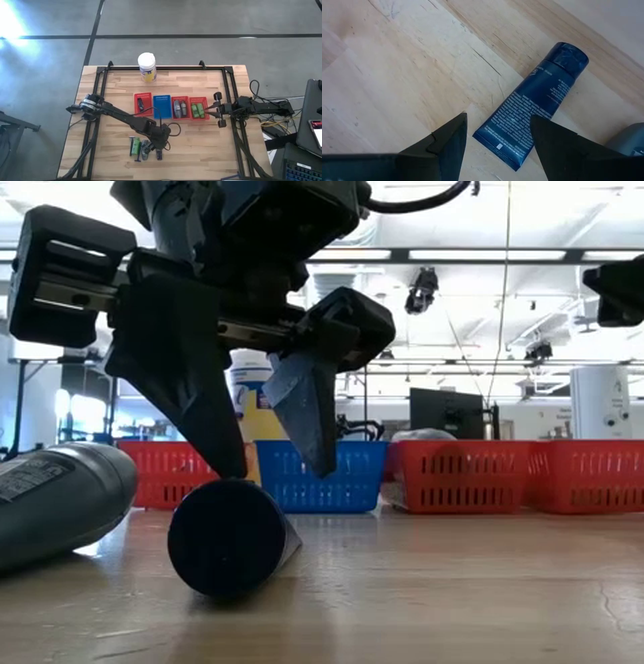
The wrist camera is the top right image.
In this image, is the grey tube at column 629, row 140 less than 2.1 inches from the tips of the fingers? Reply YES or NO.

NO

